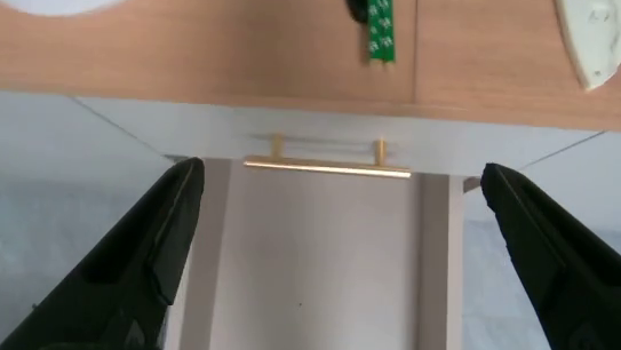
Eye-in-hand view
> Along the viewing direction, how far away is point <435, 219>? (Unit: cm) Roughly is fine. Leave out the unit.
54
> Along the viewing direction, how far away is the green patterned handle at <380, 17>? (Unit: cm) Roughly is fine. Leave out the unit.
25
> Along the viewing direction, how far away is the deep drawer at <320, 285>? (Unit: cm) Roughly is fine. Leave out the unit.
62
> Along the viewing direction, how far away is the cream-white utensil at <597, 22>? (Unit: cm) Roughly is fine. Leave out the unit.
25
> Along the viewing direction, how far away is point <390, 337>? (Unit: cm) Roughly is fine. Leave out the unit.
59
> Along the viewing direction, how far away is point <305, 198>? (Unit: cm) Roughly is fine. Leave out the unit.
65
